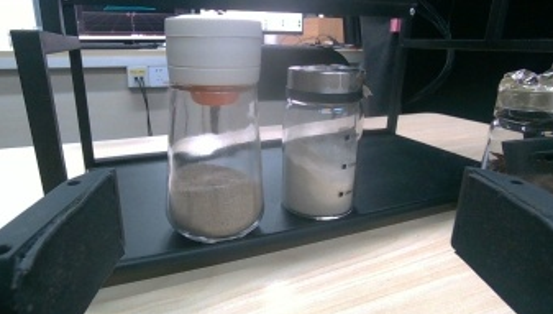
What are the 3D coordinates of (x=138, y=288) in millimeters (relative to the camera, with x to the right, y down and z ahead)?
(-87, 83, 219)

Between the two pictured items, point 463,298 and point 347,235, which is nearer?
point 463,298

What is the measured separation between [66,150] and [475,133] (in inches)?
27.36

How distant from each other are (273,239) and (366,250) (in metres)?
0.074

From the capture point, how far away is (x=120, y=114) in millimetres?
1632

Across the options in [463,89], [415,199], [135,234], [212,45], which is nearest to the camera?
[212,45]

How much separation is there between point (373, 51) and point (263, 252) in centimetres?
176.6

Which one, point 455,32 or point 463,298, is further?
point 455,32

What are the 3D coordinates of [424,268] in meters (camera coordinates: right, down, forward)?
(0.102, 0.078, 0.254)

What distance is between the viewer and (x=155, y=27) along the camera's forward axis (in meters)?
2.010

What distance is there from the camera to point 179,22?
0.195 m

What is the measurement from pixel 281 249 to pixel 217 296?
0.068m

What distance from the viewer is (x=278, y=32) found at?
2.208 metres

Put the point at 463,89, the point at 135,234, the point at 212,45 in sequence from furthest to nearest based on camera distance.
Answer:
the point at 463,89
the point at 135,234
the point at 212,45

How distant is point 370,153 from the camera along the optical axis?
1.631 feet

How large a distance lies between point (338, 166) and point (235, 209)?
0.315 feet

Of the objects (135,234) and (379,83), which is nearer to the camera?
(135,234)

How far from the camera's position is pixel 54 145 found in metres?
0.169

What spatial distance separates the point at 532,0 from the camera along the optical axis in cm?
147.0

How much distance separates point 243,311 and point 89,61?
1.633 m

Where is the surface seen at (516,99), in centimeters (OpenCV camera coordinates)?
(17.0, -4.1, 26.4)

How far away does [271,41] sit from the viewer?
222.0cm

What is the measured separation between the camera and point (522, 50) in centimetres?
36.8
